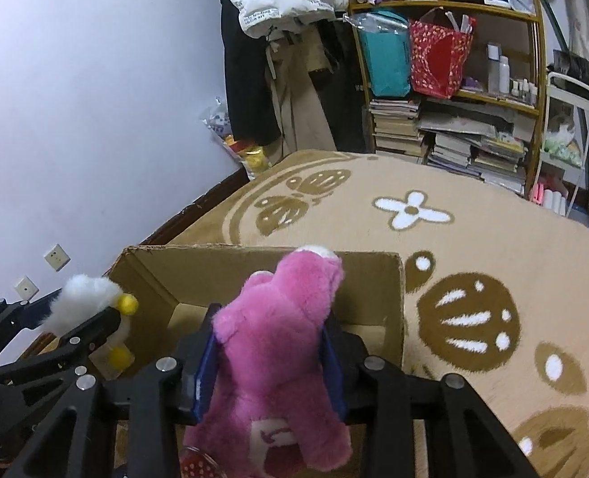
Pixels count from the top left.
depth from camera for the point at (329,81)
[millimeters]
about 987 mm

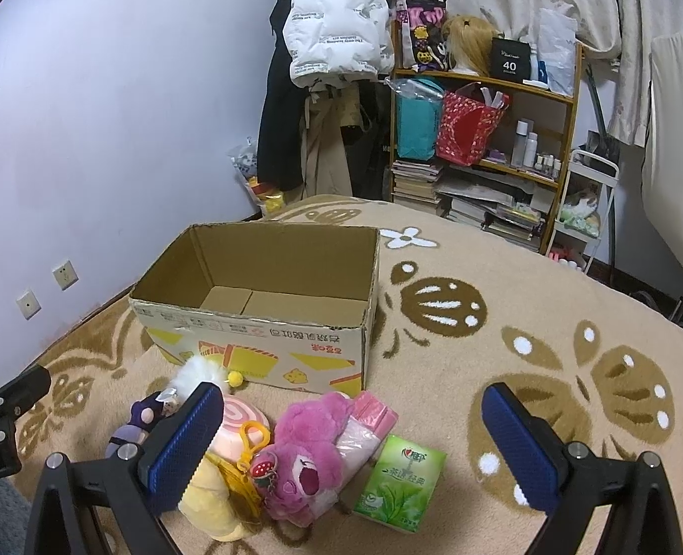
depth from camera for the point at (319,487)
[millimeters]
about 177 mm

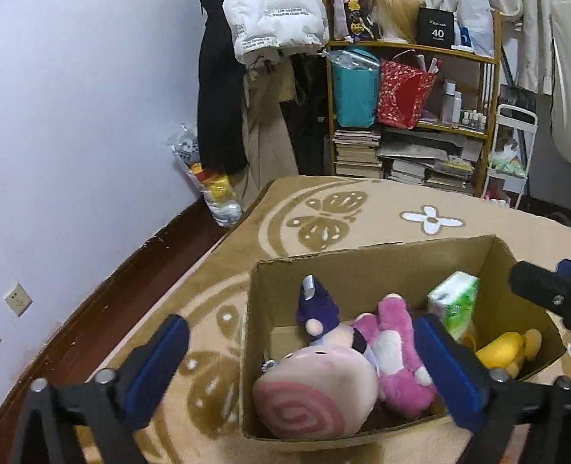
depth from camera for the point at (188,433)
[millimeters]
about 210 mm

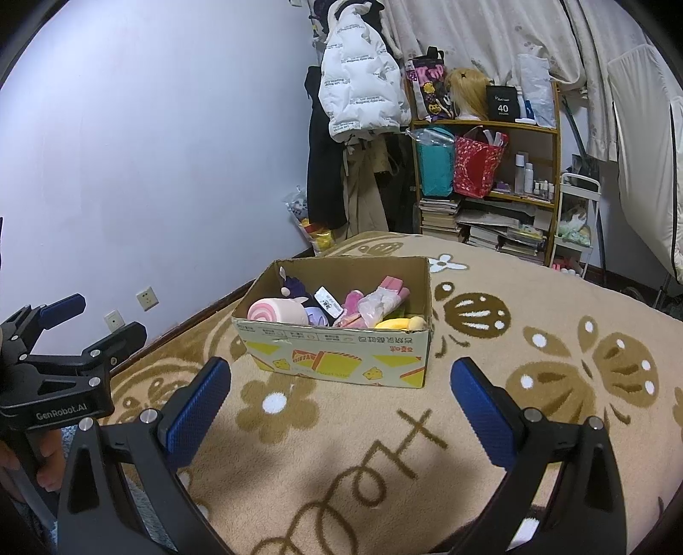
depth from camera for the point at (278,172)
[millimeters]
about 1276 mm

